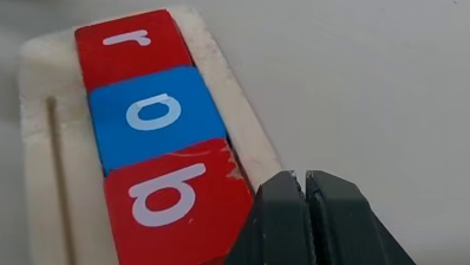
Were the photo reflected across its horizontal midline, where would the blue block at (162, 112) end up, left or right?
Left.

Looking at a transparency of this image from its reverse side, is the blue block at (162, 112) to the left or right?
Right.

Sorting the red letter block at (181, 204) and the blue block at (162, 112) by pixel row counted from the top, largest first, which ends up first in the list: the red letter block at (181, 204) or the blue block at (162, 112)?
The red letter block.

